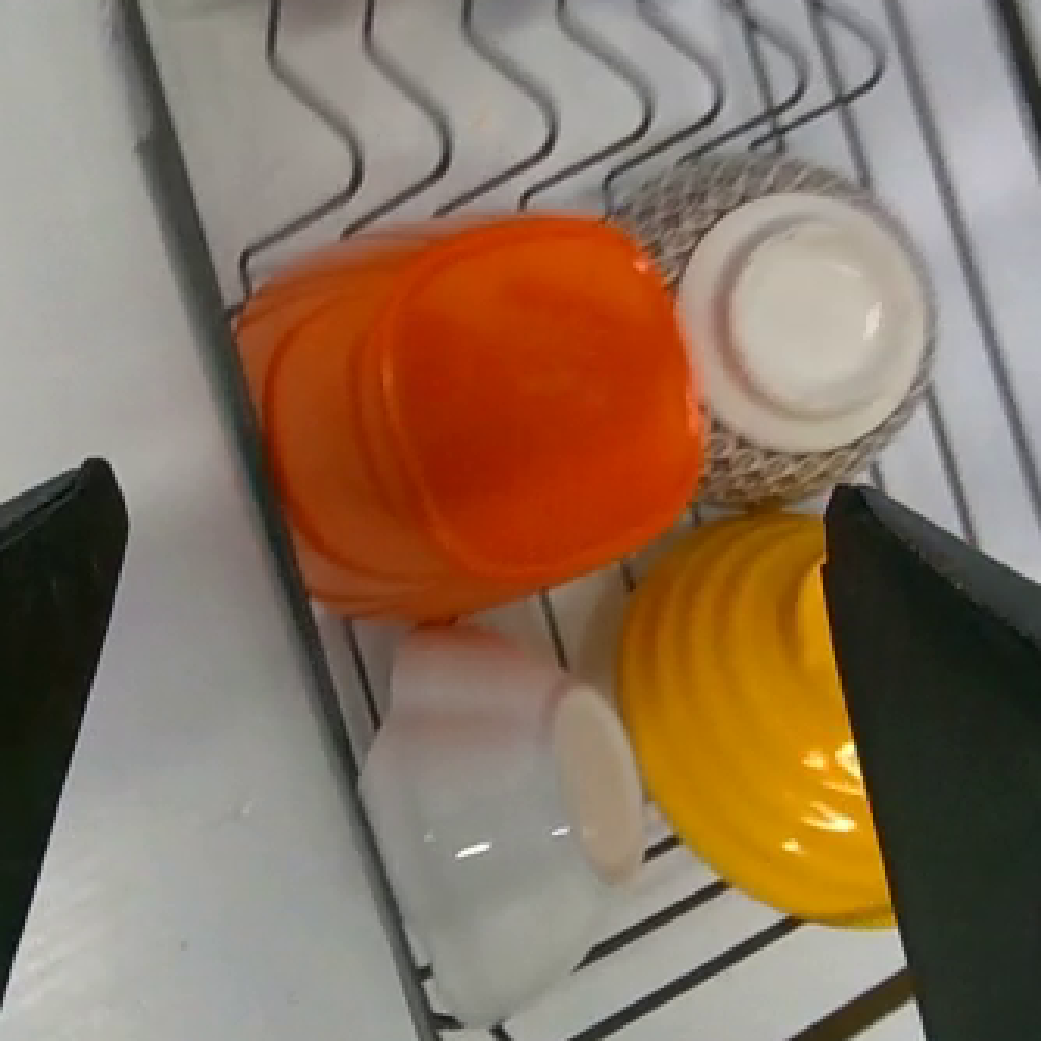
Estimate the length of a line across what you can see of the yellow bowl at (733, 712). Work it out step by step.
Real size ≈ 10.6 cm
Opposite edges: (706, 527), (773, 904)
Size in the image = √((773 − 706)² + (904 − 527)²) = 383 px
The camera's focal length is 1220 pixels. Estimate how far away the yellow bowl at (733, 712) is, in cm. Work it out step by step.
Depth = focal length × real size ÷ size in the image = 1220 × 10.6 ÷ 383 = 33.8 cm
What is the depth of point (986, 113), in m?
0.503
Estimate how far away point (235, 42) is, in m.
0.367
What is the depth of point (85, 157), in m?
0.345
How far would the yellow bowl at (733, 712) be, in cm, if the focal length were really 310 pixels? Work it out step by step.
Depth = focal length × real size ÷ size in the image = 310 × 10.6 ÷ 383 = 8.6 cm
